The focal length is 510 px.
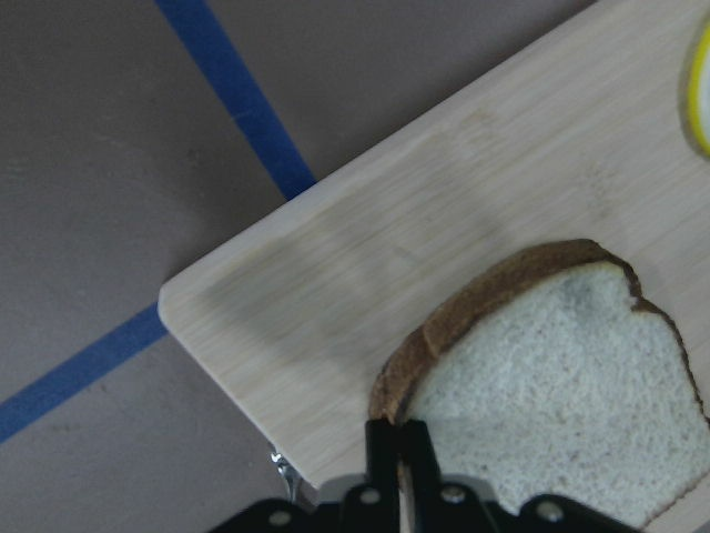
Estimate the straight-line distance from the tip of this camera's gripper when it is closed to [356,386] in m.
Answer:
0.03

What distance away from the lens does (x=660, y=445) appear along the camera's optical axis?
18.1 cm

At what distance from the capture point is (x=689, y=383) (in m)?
0.17

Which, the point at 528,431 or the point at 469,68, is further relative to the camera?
the point at 528,431

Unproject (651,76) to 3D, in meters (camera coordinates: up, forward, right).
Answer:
(0.052, 0.141, 0.080)

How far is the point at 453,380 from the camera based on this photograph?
14.9 cm

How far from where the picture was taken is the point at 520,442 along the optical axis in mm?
163

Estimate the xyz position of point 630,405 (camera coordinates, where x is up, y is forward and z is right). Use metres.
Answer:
(-0.047, 0.169, 0.089)

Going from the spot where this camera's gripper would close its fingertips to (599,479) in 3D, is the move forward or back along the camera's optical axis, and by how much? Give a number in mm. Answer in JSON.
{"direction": "forward", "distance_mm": 20}

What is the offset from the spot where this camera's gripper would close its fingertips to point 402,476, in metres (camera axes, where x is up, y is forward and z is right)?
(0.005, -0.027, 0.000)

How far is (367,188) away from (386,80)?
3.0 cm

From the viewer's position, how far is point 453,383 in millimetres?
149

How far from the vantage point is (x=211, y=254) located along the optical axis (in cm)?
13.4

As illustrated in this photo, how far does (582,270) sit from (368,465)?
0.08 metres

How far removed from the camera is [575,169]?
0.474 ft

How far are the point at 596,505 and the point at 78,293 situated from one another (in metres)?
0.18

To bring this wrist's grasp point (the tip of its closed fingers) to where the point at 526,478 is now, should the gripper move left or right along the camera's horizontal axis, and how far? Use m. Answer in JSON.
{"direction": "right", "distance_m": 0.044}

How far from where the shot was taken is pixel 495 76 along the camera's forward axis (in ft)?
0.44

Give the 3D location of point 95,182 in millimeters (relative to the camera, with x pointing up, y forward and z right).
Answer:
(19, 124, -64)

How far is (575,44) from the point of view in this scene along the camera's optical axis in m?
0.13

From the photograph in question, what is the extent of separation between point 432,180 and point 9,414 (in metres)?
0.13

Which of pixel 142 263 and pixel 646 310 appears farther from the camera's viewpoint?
pixel 646 310

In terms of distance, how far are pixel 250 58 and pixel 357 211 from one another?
4.5 centimetres

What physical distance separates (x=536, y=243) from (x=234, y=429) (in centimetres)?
10.9
